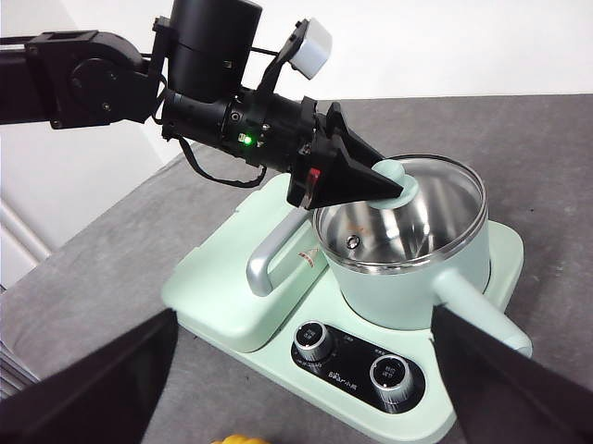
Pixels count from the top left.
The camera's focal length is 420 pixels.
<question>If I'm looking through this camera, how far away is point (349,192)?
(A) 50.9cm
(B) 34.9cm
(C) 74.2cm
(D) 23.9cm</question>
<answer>B</answer>
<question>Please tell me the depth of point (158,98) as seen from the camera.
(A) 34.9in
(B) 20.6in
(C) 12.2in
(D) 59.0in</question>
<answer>C</answer>
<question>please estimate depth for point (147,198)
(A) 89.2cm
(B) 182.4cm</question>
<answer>A</answer>
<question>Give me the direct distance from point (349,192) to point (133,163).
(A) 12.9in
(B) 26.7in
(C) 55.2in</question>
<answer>C</answer>
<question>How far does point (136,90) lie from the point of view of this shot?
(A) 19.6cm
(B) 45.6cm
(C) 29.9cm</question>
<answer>C</answer>
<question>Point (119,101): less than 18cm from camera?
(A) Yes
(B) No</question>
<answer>B</answer>
